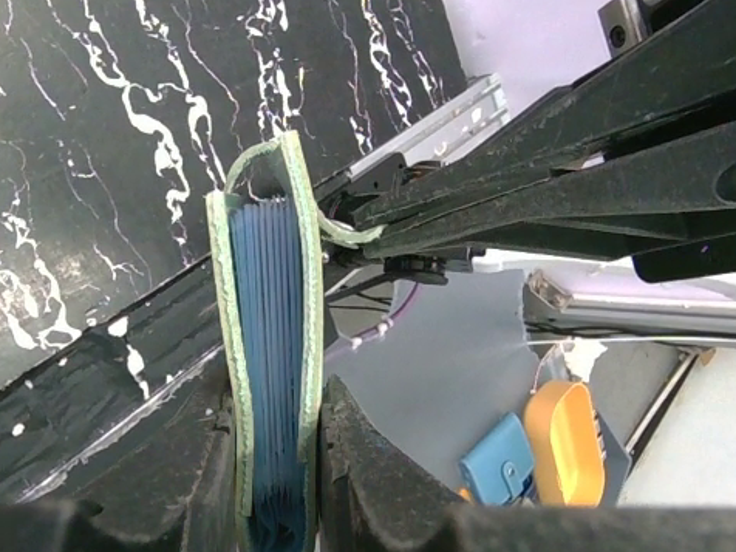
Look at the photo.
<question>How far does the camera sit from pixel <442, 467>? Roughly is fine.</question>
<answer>73 cm.</answer>
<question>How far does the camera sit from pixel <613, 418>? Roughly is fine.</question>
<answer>299 cm.</answer>
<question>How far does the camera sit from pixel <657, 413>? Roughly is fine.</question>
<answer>331 cm.</answer>
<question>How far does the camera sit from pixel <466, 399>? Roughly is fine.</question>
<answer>76 cm.</answer>
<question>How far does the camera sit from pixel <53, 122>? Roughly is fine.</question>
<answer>41 cm.</answer>
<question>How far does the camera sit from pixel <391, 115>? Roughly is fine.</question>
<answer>65 cm.</answer>
